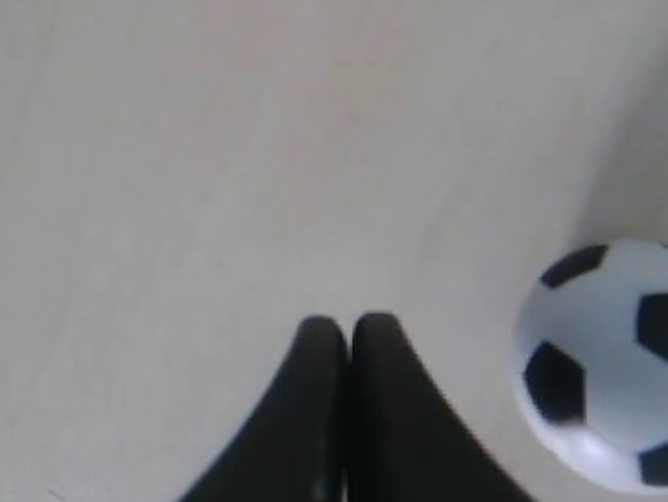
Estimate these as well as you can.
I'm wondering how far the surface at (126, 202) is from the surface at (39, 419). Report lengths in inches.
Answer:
roughly 1.8 inches
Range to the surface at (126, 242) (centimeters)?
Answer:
It's 15.5 centimeters away.
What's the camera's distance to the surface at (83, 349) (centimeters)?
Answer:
About 16.4 centimeters.
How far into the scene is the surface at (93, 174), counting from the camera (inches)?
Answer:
Around 5.9 inches.
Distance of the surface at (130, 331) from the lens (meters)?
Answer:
That's 0.162 meters.
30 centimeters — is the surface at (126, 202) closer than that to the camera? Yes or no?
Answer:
Yes
